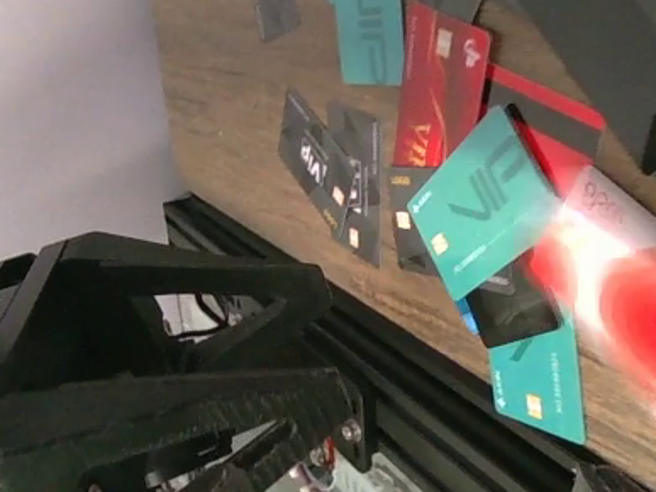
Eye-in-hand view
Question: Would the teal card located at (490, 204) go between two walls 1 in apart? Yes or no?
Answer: No

